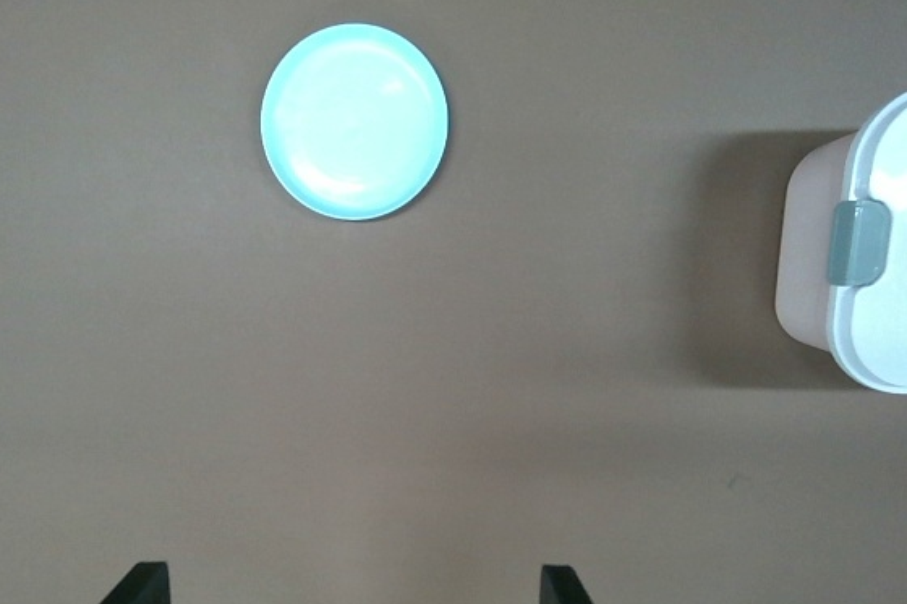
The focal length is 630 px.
Could you tell me the width of the blue plate?
(a) 9 centimetres
(b) 84 centimetres
(c) 18 centimetres
(d) 39 centimetres

c

Estimate the camera's range to the blue plate.
(a) 63 centimetres
(b) 32 centimetres

a

